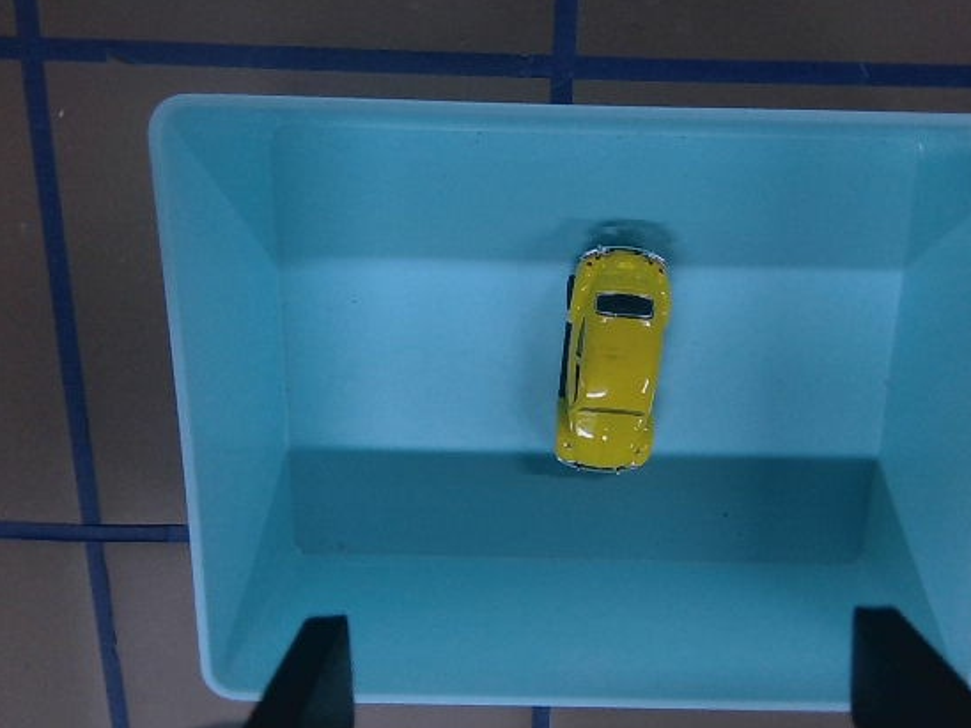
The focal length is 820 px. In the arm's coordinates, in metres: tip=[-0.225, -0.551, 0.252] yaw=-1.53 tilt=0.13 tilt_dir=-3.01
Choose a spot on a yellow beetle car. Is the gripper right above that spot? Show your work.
Yellow beetle car: pixel (621, 284)
Where the gripper would land: (554, 340)
Offset right in the picture: about 0.029 m
Offset up in the picture: about 0.032 m
Picture right, in the arm's axes = (cos(yaw), sin(yaw)) = (cos(-1.53), sin(-1.53)) = (0.041, -0.999)
Picture up, in the arm's axes = (-sin(yaw), cos(yaw)) = (0.999, 0.041)
Move = offset right * picture right + offset up * picture up = 0.029 * (0.041, -0.999) + 0.032 * (0.999, 0.041) = (0.033, -0.028) m
New position = tip + move = (-0.225, -0.551) + (0.033, -0.028) = (-0.192, -0.579) m
Distance to move = sqrt(0.033^2 + (-0.028)^2) = 0.043 m
Lined up (within 0.02 m)? 0.043 >= 0.02, so no
